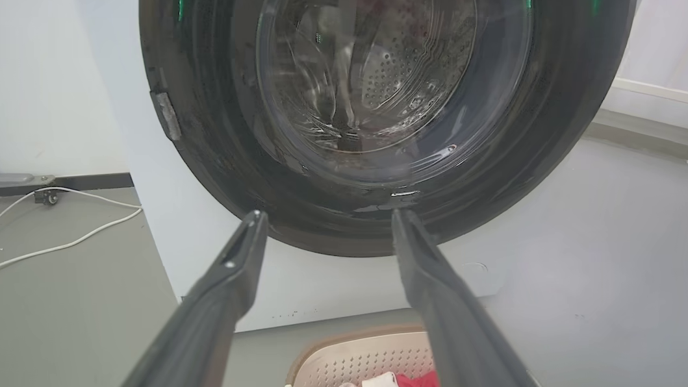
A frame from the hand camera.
camera to the spot at (425, 204) distance pls
Use centimeters.
45.0

Is the spot at (581, 61) in excess of 50 cm from the lens? Yes or no?
No.

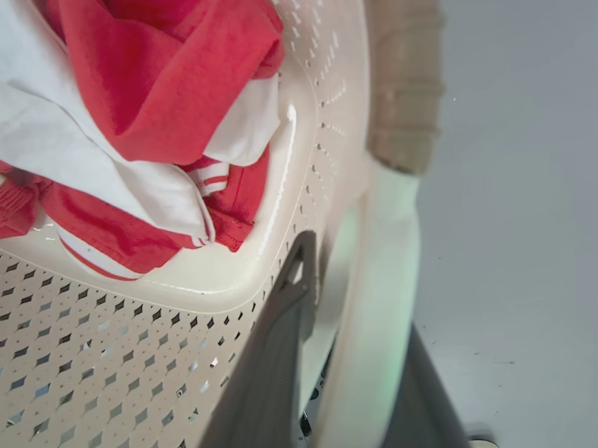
camera to the spot at (132, 51) distance pls
Use centimeters.
14.3

Is the spot at (85, 99) in excess of 30 cm from the lens? Yes or no?
No.

